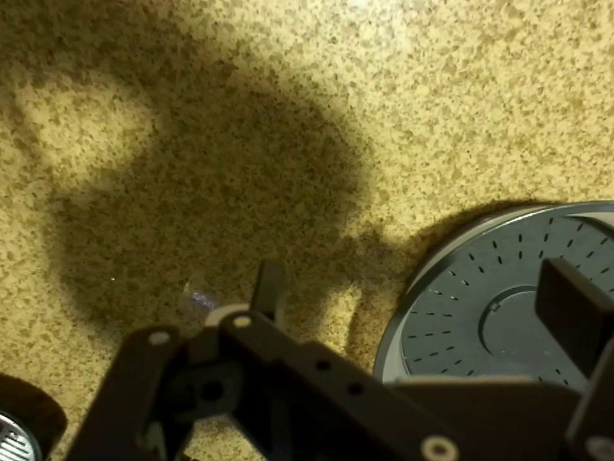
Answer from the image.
1. Can you measure the spot at <506, 84> to the round grey-and-white colander near <510, 326>?
Approximately 20.1 centimeters
2. How far is the round grey-and-white colander near <510, 326> from where the picture was taken?
Approximately 39.6 centimeters
3. I'd like the distance from the camera to the spot at <199, 150>.
Approximately 34.8 centimeters
